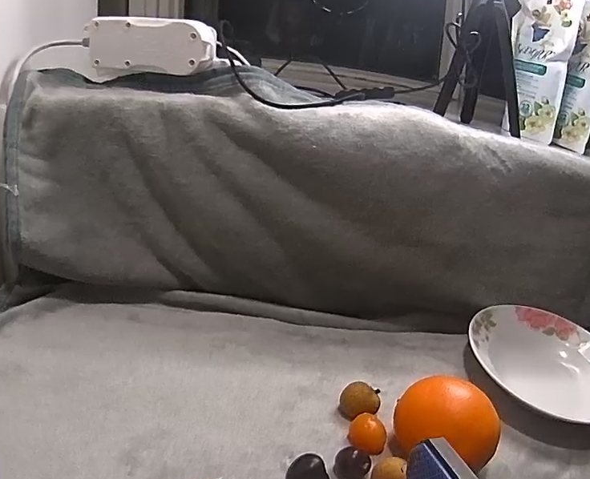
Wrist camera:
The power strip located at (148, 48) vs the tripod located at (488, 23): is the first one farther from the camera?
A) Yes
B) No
B)
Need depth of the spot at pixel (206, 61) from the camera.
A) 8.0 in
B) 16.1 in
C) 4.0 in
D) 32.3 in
B)
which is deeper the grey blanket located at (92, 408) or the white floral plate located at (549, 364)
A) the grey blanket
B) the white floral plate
B)
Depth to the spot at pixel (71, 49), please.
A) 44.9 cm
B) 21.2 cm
A)
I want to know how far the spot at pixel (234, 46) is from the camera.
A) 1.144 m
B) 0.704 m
A)
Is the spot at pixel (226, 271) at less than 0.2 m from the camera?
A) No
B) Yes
A)
